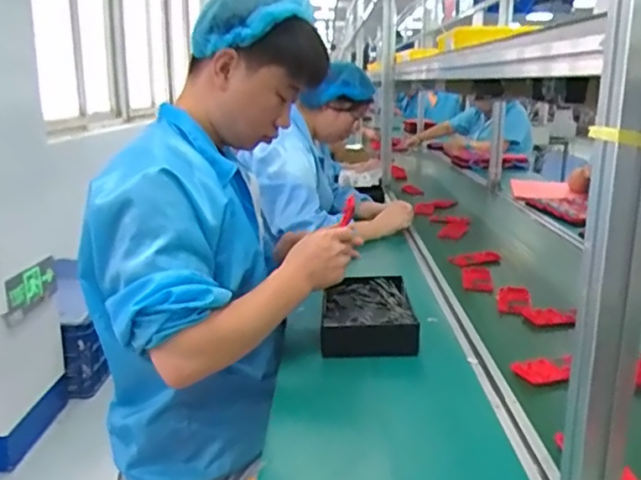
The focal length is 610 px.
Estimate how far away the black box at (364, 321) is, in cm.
110.2
